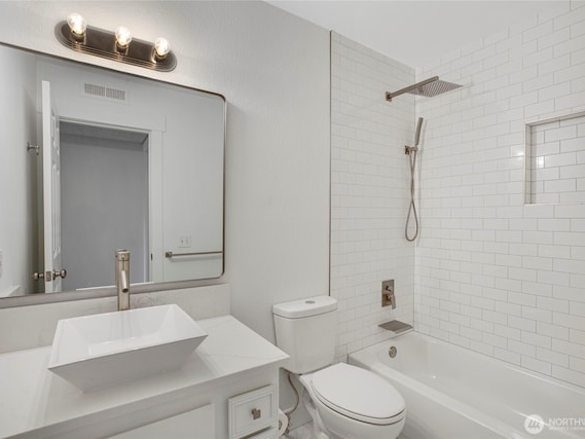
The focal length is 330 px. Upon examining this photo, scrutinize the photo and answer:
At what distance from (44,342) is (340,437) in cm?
140

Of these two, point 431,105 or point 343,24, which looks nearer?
point 343,24

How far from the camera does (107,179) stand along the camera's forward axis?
1445mm

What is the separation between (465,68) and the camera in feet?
7.97

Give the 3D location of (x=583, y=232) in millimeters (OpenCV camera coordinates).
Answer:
(1643, 76, 1871)

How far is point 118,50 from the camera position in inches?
56.7

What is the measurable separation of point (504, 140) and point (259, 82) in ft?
5.42

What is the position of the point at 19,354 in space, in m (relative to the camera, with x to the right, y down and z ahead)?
(-1.03, 0.51, 1.23)

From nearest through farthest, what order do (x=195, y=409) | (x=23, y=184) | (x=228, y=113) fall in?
(x=195, y=409) < (x=23, y=184) < (x=228, y=113)

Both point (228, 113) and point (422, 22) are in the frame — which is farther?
point (422, 22)

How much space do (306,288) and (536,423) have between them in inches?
59.9

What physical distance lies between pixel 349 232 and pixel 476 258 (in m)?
0.94

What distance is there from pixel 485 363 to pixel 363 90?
2.07 meters

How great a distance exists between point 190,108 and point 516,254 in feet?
7.14

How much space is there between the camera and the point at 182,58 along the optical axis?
1603 millimetres

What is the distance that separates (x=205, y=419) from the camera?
105 cm

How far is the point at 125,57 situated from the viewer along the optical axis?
1.46 metres

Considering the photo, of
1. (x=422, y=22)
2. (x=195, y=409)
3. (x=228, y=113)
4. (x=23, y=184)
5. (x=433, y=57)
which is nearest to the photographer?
(x=195, y=409)

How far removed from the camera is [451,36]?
2288 millimetres

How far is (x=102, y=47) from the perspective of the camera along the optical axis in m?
1.41

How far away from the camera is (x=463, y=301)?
2440 mm

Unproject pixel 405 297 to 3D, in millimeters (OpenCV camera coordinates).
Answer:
(925, 640, 2699)

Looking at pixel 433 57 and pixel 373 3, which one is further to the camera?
pixel 433 57
